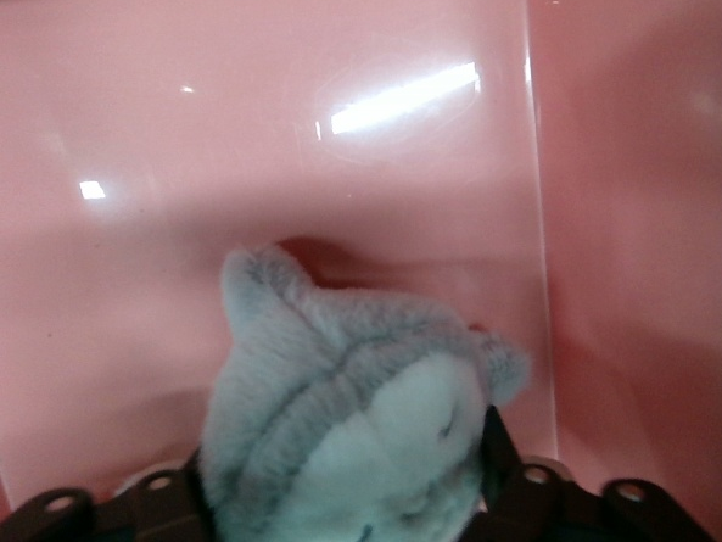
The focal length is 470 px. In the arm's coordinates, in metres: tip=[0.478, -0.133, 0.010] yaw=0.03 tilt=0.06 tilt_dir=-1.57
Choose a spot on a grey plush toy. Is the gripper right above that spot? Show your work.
Grey plush toy: at (353, 432)
Where the gripper would land: (363, 404)
Gap right in the image ≈ 0.002 m
Gap up in the image ≈ 0.027 m, after correcting for the viewing angle (in raw pixels, the point is below the landing spot)
Image right, in the arm's axes = (cos(yaw), sin(yaw)) = (cos(0.03), sin(0.03)) = (1.000, 0.030)
Image up, in the arm's axes = (-sin(yaw), cos(yaw)) = (-0.030, 1.000)
Move = gap right * image right + gap up * image up = 0.002 * (1.000, 0.030) + 0.027 * (-0.030, 1.000) = (0.001, 0.027) m
Target = tip + move = (0.478, -0.133) + (0.001, 0.027) = (0.479, -0.106) m
Distance to move = sqrt(0.001^2 + 0.027^2) = 0.027 m
Lined up (within 0.02 m)? 0.027 >= 0.02, so no
